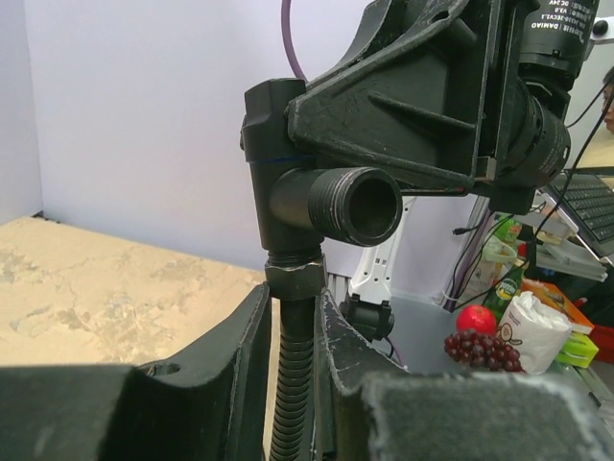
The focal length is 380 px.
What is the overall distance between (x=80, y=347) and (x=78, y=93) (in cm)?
57.0

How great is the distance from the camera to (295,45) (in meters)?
0.734

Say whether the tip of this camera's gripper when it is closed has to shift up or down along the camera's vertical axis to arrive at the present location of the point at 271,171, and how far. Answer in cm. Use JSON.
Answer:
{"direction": "up", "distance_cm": 4.5}

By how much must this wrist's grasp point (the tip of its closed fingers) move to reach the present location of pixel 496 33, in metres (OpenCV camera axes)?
(0.085, -0.108, 0.006)

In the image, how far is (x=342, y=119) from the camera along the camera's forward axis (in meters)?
0.124

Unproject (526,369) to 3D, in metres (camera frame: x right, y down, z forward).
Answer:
(0.420, 0.267, 0.730)

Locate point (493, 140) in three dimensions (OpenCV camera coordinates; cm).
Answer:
(7.7, -4.0, 15.9)

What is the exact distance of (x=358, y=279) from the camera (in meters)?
0.588

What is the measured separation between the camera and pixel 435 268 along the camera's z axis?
0.896 meters

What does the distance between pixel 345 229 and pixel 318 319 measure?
38 mm

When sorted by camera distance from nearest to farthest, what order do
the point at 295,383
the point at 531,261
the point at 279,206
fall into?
the point at 279,206, the point at 295,383, the point at 531,261

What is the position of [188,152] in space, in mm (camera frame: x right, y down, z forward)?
(-283, -184, 847)

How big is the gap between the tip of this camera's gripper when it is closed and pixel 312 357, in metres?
0.026

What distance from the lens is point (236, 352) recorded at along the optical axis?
0.276ft

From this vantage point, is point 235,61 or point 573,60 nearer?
point 573,60

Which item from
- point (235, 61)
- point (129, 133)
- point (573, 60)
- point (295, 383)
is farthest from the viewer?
point (129, 133)

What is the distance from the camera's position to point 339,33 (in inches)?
28.19

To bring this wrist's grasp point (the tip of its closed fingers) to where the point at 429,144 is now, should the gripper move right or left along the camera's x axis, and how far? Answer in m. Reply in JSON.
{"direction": "right", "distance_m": 0.055}

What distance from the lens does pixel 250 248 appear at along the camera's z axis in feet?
3.021

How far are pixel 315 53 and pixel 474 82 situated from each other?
0.659 meters

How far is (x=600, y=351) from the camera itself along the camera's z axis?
85.67 inches

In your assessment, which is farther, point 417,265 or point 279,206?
point 417,265

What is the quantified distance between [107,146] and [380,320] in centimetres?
72.8

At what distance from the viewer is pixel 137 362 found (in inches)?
22.43

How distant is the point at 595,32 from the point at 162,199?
93.4cm

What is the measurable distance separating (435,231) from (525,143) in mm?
684
